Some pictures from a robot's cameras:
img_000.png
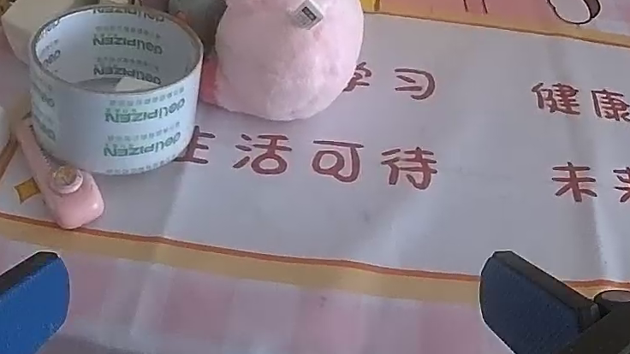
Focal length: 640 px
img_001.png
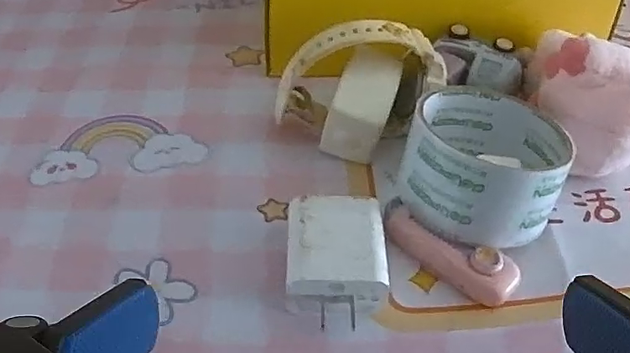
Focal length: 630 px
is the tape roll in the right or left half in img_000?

left

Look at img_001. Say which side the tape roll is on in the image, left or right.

right

